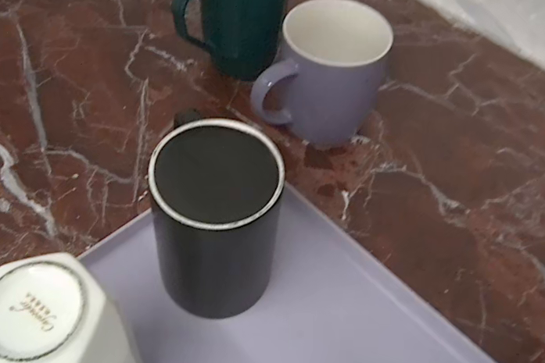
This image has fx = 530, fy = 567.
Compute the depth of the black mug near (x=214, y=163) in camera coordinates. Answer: 31.4 centimetres or so.
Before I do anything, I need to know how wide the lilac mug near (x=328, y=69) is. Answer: I'd estimate 8.2 centimetres.
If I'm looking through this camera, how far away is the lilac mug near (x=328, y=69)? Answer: It's about 39.9 centimetres away.
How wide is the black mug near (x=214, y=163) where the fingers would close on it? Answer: I'd say 7.1 centimetres.
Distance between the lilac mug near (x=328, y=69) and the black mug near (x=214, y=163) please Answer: That's roughly 13.7 centimetres.
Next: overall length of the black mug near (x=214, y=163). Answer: About 12.0 centimetres.
